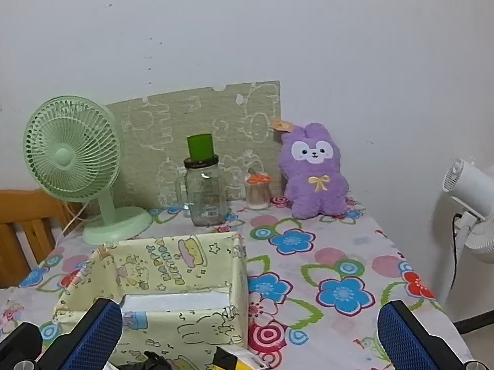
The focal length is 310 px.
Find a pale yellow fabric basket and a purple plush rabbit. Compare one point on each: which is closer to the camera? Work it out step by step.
Pale yellow fabric basket: at (172, 330), depth ≈ 26.3 cm
Purple plush rabbit: at (315, 171), depth ≈ 62.3 cm
Compare the depths: 26.3 < 62.3
Closer: pale yellow fabric basket
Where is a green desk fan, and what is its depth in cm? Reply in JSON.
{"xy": [76, 158], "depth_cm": 49.6}
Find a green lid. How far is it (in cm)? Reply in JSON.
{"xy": [201, 147], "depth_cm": 59.5}
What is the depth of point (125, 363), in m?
0.284
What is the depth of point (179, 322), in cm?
25.9
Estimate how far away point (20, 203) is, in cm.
72.8
